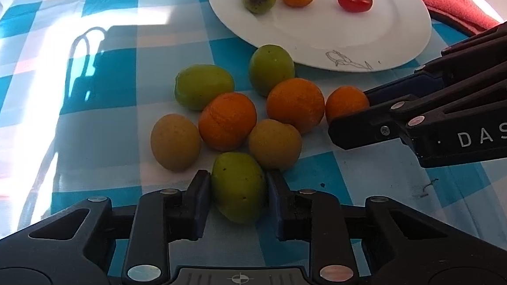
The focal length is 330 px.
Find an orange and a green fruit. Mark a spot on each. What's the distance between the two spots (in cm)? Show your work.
Orange: pixel (227, 121), depth ≈ 17.0 cm
Green fruit: pixel (197, 83), depth ≈ 18.9 cm
Offset across the image ≈ 2.7 cm
Depth offset = 18.9 - 17.0 = 1.9 cm
Straight-line distance = √(offset across the image² + depth offset²) = √(2.7² + 1.9²) = 3.3 cm
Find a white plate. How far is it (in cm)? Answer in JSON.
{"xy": [322, 36], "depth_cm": 25.0}
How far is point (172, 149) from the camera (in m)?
0.17
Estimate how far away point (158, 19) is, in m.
0.27
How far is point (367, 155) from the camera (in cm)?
18.8
